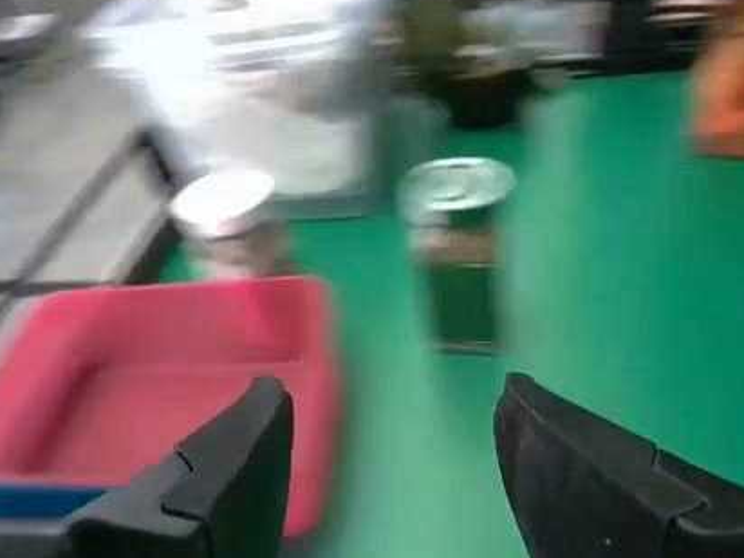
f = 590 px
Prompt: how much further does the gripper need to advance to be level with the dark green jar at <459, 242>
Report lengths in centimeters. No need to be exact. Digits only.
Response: 18

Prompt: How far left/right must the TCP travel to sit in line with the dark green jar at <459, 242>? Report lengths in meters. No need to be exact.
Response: 0.05 right

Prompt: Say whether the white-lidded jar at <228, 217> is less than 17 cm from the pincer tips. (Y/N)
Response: N.

